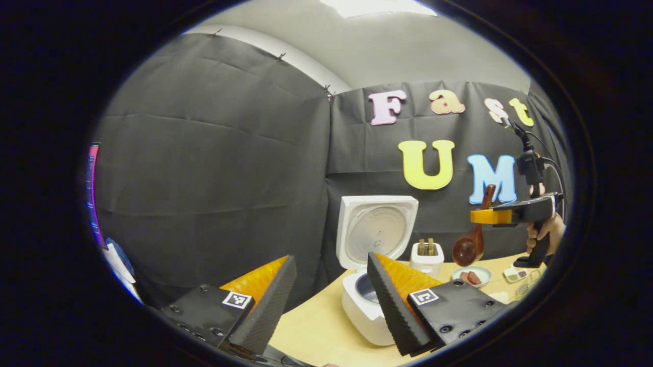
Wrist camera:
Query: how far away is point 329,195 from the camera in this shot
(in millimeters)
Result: 1216
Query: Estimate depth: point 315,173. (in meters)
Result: 1.154
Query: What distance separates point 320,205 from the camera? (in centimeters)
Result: 117.6
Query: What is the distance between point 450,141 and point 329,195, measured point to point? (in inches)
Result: 38.0
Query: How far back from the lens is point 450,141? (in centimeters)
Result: 76.5
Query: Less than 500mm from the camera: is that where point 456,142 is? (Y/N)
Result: N.
